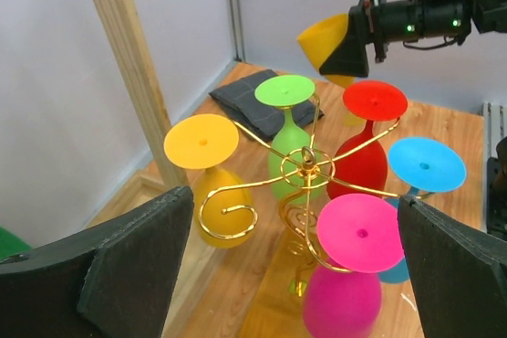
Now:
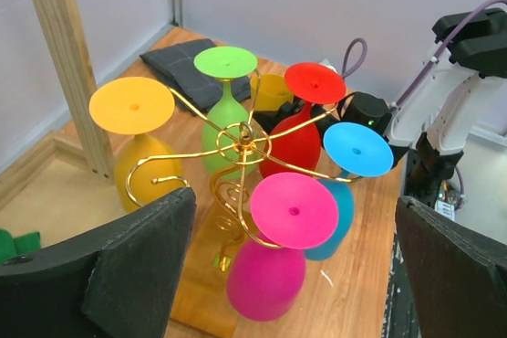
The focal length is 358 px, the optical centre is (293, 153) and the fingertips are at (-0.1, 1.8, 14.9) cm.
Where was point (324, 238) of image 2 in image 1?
[396, 260]
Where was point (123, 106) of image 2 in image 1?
[193, 142]
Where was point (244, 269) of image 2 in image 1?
[318, 295]
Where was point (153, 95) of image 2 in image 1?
[219, 129]
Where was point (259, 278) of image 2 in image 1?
[333, 303]
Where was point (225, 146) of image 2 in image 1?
[289, 172]
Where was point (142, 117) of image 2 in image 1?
[210, 151]
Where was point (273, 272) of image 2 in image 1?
[346, 297]
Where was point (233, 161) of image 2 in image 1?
[298, 186]
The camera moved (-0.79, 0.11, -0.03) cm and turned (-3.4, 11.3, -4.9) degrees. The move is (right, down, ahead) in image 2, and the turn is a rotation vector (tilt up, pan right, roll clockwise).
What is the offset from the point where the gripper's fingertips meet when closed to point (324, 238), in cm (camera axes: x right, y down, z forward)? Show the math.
In image 1: (396, 260)
Lens distortion: small, but there's too little parallax to triangulate reliably
Estimated depth: about 28.7 cm
Right of the camera = (x - centre x) * depth / focal length = (324 - 293) * 28.7 / 358 = 2.5 cm
Down from the camera = (y - centre y) * depth / focal length = (238 - 153) * 28.7 / 358 = 6.8 cm
From the fingertips = (right, down, depth) - fingertips = (2.5, 6.8, 28.7) - (-0.1, 1.8, 14.9) = (2.6, 5.0, 13.8) cm
Between the fingers? no
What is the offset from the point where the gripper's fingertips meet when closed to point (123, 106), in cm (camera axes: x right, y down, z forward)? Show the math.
In image 1: (193, 142)
Lens distortion: small, but there's too little parallax to triangulate reliably
Estimated depth: about 33.7 cm
Right of the camera: about -16.2 cm
Down from the camera: about -4.4 cm
From the fingertips = (right, down, depth) - fingertips = (-16.2, -4.4, 33.7) - (-0.1, 1.8, 14.9) = (-16.1, -6.2, 18.8) cm
Between the fingers? no
